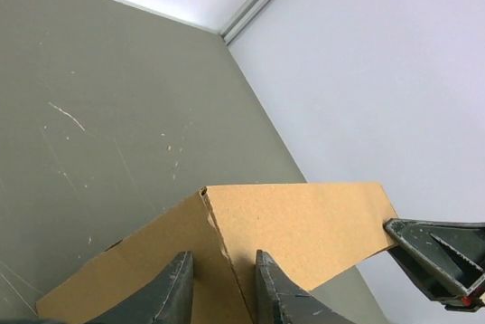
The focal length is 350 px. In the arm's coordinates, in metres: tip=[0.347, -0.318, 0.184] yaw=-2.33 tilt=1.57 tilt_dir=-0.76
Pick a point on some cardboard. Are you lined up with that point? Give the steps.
Cardboard: pixel (318, 228)
Going straight down, the gripper lands at: (223, 260)
Error right in the picture: about 0.068 m
Error up in the picture: about 0.047 m
Picture right, in the arm's axes = (cos(yaw), sin(yaw)) = (cos(-2.33), sin(-2.33)) = (-0.688, -0.725)
Picture up, in the arm's axes = (-sin(yaw), cos(yaw)) = (0.725, -0.688)
Move = error right * picture right + error up * picture up = 0.068 * (-0.688, -0.725) + 0.047 * (0.725, -0.688) = (-0.013, -0.082) m
Goal = tip + move = (0.347, -0.318) + (-0.013, -0.082) = (0.334, -0.400) m
Length of the move = sqrt((-0.013)^2 + (-0.082)^2) = 0.083 m
Lined up (within 0.02 m)? 0.083 >= 0.02, so no
